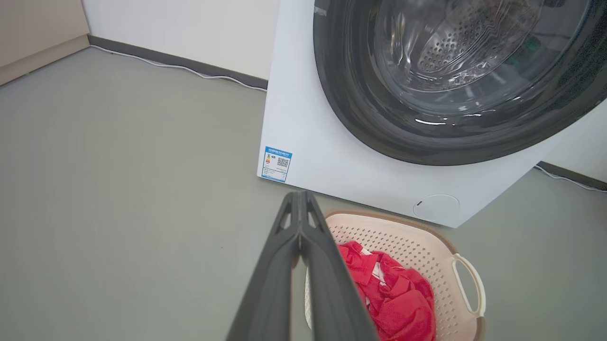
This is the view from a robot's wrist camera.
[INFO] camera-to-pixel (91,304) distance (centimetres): 36.4
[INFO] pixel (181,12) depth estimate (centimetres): 87.8
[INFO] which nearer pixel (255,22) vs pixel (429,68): pixel (429,68)
